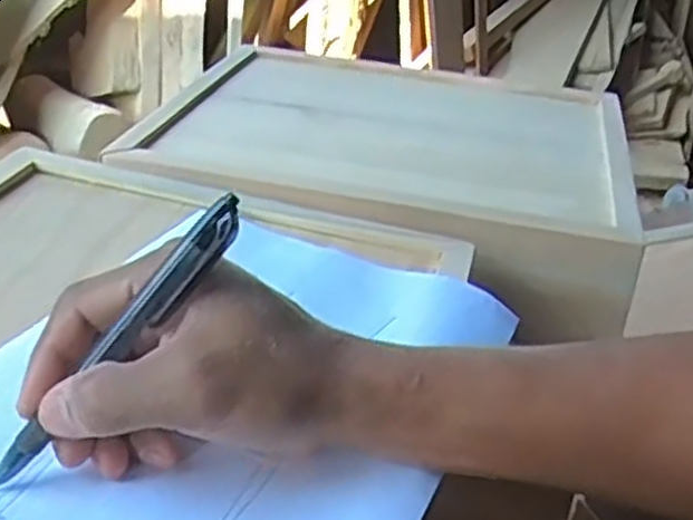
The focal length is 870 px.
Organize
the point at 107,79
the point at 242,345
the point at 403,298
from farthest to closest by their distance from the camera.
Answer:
the point at 107,79
the point at 403,298
the point at 242,345

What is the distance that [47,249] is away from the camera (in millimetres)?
476

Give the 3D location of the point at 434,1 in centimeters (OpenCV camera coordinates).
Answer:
(20.3, -59.5, 199.2)

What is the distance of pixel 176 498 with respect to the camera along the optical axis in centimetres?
32.7

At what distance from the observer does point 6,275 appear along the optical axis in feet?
1.48

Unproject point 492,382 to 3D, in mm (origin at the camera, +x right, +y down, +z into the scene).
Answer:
(55, 46, 325)

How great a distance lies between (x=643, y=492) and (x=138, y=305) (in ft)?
0.68

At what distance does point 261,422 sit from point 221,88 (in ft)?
1.47

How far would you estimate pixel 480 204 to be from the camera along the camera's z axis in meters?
0.57

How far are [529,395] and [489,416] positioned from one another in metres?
0.02

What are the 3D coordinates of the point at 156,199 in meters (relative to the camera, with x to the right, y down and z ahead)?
(-0.116, -0.037, 0.530)

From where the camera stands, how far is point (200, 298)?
1.044ft

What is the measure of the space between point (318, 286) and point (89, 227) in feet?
0.46

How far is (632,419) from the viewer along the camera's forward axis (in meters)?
0.32

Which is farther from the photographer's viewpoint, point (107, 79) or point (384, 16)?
point (384, 16)

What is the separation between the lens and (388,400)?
0.32 m

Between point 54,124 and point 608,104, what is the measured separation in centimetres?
146.1

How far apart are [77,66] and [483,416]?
192.2 cm

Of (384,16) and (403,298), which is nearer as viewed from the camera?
(403,298)

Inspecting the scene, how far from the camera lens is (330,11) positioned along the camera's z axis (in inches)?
79.26

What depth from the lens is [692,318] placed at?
3.854 ft

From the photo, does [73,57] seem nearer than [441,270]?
No

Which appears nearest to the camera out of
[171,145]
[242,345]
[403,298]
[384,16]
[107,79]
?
[242,345]
